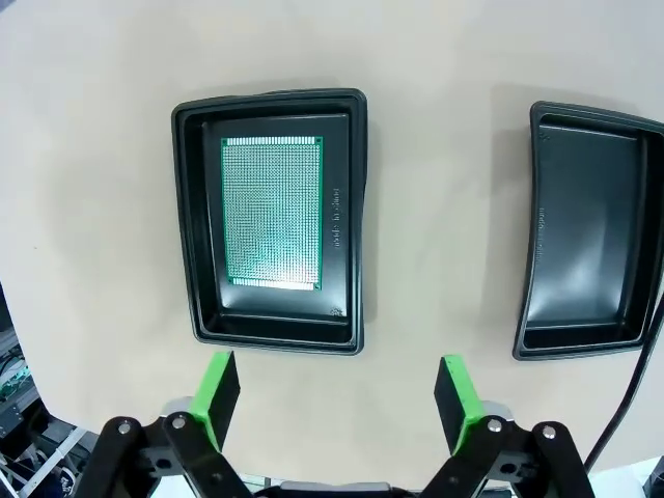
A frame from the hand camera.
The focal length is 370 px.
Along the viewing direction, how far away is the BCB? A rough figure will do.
approx. 11 inches
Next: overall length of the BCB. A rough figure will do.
approx. 5 inches
